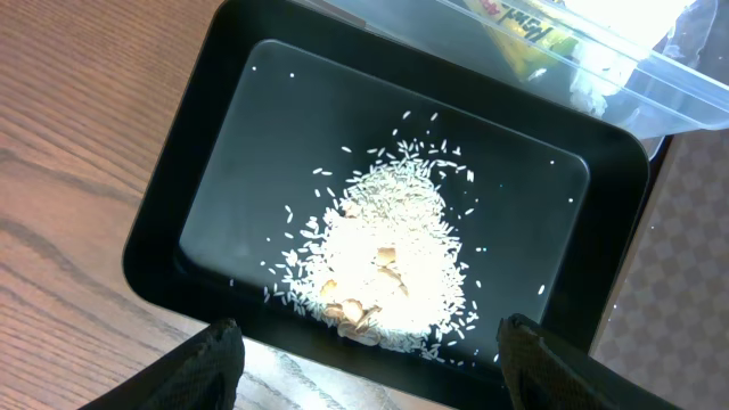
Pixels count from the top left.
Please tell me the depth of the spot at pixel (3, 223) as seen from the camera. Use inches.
The camera is 9.4 in from the spot at pixel (3, 223).
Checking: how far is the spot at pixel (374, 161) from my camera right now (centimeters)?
Depth: 24.6 cm.
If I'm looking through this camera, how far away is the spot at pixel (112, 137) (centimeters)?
24.2 cm.
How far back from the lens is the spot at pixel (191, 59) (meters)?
About 0.245 m from the camera.
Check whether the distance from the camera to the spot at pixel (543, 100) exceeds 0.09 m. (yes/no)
Yes.
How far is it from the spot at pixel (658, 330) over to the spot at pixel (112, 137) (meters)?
I'd say 0.395 m.
